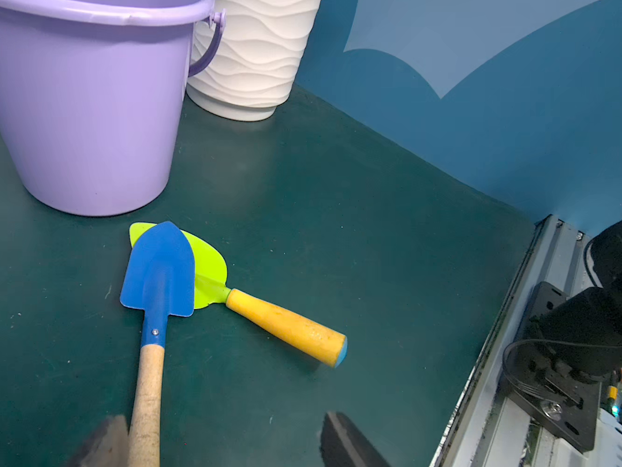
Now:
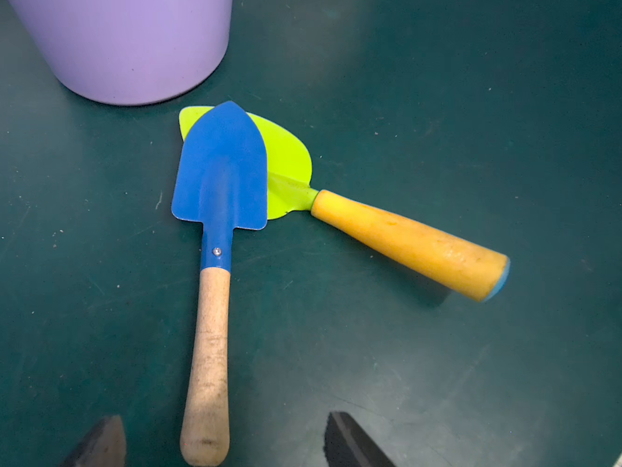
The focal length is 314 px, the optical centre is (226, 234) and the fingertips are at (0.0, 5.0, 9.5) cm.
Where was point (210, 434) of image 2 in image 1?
out of view
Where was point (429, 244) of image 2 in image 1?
[301, 327]
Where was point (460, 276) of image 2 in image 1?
[320, 349]
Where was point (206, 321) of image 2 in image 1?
[145, 386]
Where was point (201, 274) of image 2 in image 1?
[141, 350]
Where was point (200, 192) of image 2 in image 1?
[143, 286]
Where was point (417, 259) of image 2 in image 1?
[294, 338]
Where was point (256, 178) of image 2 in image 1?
[186, 278]
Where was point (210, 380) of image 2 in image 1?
[146, 432]
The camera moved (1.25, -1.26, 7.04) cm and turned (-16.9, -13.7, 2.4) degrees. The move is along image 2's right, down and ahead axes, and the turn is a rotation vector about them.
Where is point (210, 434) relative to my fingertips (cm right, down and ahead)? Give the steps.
Match in image 1: out of view, so can't triangulate
Estimated depth ≈ 13.6 cm
Right of the camera ≈ -0.7 cm
Down from the camera ≈ 8.0 cm
Offset = (right, down, depth) - fingertips = (-0.7, 8.0, 13.6) - (0.0, 5.0, 9.5) = (-0.7, 3.0, 4.1) cm
Between the fingers? no
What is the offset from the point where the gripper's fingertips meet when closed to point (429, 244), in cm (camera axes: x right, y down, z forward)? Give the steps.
Match in image 1: (301, 327)
Lens distortion: small
With the camera's turn undone = (301, 327) rotated by (16.9, 13.7, -2.4) degrees = (384, 230)
Disparity in x = 384 - 429 = -45 px
Pixels from centre = 384 - 226 = 158 px
Depth = (focal length * move right - pixels from centre * move ahead) / disparity = (314 * 1.25 - 158 * 7.04) / (-45) = (392.5 - 1112.32) / (-45) = -719.82 / (-45) = 16.0 cm
Right of the camera = (x - centre x) * depth / focal length = (429 - 226) * 16.0 / 314 = 10.3 cm
Down from the camera = (y - centre y) * depth / focal length = (244 - 234) * 16.0 / 314 = 0.5 cm
Offset = (right, down, depth) - fingertips = (10.3, 0.5, 16.0) - (0.0, 5.0, 9.5) = (10.3, -4.5, 6.5) cm
Between the fingers? no
